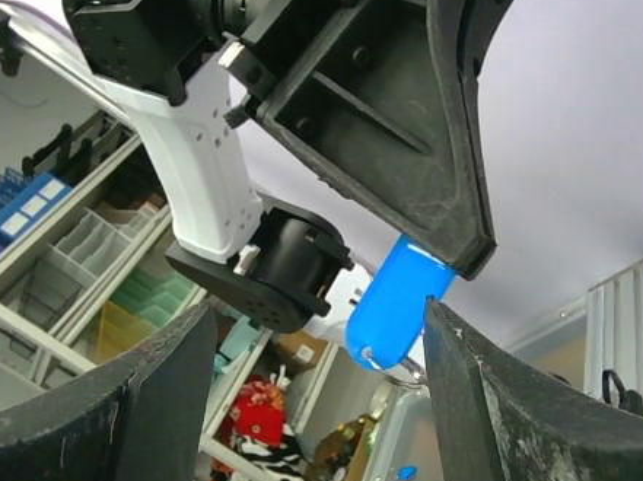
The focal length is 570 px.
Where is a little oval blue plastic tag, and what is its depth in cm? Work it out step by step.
Pixel: (385, 325)
Endpoints: (360, 365), (428, 254)
Size in the image = sqrt((428 - 360)**2 + (365 - 254)**2) = 130 px
Physical size ~ 3.7 cm
Depth = focal length * physical size / size in the image = 570 * 3.7 / 130 = 16.2 cm
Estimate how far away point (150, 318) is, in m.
2.255
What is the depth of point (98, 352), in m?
2.110
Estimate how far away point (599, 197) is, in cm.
67.9
